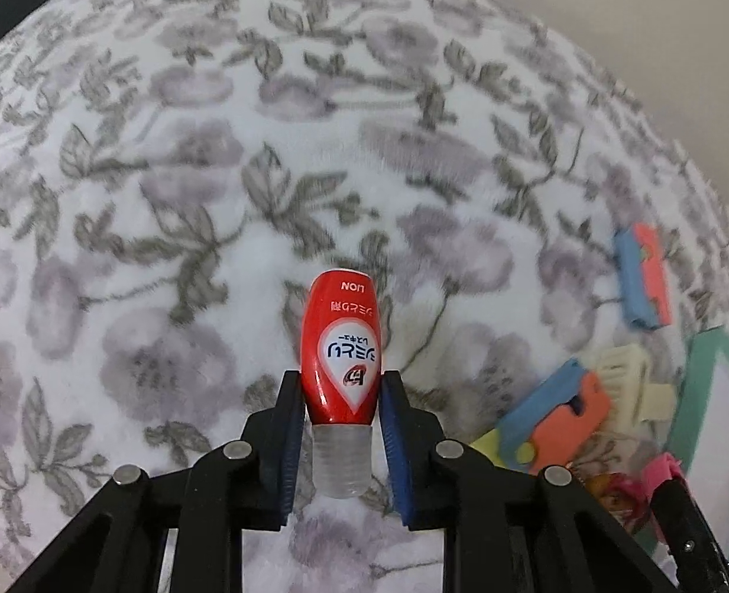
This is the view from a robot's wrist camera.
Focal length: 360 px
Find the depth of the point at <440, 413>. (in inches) 7 in
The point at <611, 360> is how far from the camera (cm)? 17 cm
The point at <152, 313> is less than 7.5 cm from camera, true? No
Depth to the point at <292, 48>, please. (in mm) 217 mm
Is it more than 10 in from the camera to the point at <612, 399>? No
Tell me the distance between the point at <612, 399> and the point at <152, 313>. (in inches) 10 in
